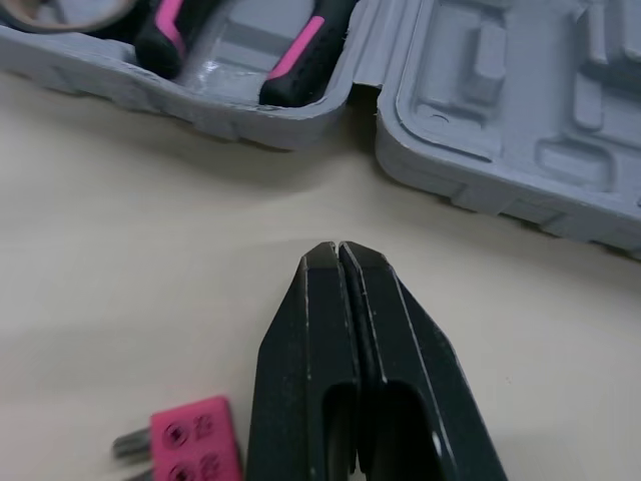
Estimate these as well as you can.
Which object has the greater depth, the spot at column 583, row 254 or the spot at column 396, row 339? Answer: The spot at column 583, row 254.
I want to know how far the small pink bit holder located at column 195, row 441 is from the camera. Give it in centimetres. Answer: 8.1 centimeters.
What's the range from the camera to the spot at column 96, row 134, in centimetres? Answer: 10.9 centimeters.
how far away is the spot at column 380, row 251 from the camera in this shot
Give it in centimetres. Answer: 10.6 centimeters.
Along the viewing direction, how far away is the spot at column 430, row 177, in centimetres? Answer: 10.6 centimeters.
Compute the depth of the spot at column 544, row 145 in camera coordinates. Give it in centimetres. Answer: 10.7 centimeters.
